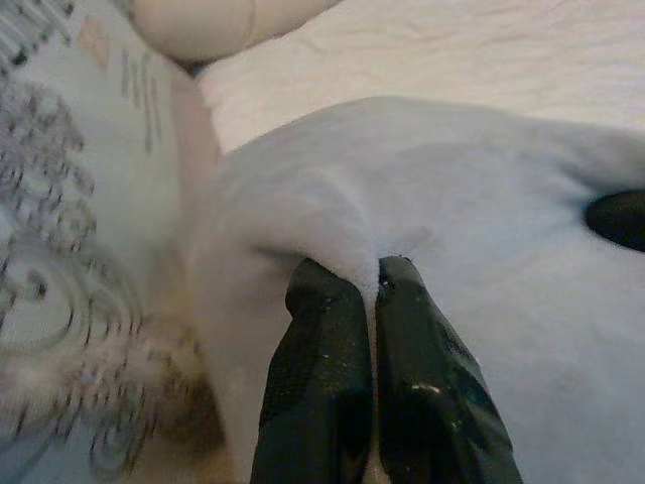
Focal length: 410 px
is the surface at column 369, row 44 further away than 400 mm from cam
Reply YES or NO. YES.
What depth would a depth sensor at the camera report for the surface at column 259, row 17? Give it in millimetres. 907 mm.
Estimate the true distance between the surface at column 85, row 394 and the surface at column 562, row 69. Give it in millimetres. 635 mm.
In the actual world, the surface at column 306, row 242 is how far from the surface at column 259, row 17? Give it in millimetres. 973 mm.
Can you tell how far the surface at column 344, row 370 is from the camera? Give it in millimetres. 63 mm.
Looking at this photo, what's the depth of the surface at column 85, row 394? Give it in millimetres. 180 mm.
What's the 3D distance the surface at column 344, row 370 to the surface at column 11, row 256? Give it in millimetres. 206 mm.
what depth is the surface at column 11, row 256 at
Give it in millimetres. 198 mm.
